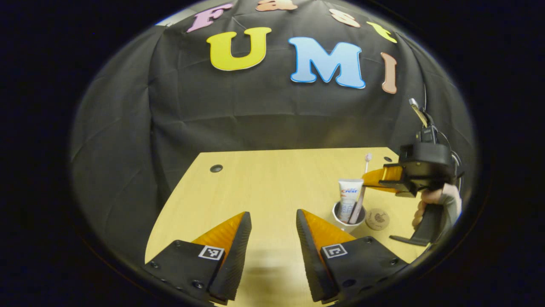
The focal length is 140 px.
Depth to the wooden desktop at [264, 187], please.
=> 18.5 in
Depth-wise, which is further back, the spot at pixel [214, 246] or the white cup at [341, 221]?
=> The white cup at [341, 221]
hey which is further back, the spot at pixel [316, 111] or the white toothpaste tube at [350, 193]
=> The spot at pixel [316, 111]
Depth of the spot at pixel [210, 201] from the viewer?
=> 16.0 in
